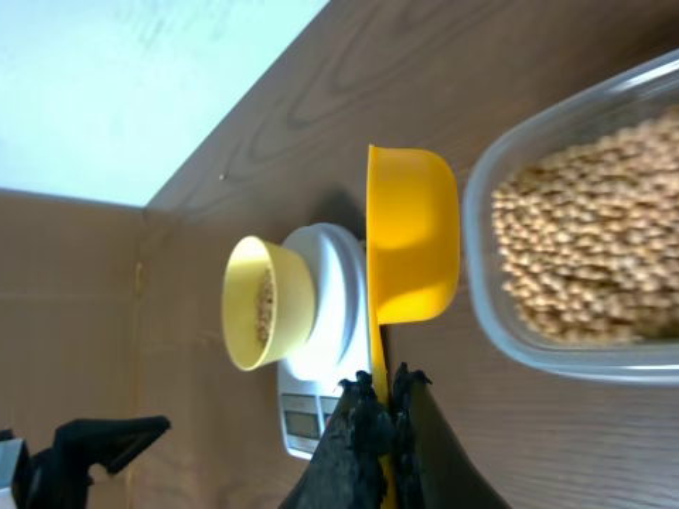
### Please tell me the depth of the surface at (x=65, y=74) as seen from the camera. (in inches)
Estimated at 24.5 in.

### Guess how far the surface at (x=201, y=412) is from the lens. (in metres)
0.716 m, roughly.

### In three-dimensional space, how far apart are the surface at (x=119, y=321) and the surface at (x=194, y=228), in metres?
Best guess: 0.399 m.

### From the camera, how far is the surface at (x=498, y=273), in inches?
The camera is 9.0 in from the surface at (x=498, y=273).

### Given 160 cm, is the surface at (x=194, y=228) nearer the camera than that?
Yes

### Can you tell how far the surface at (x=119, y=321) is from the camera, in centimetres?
Maybe 106.4 cm.

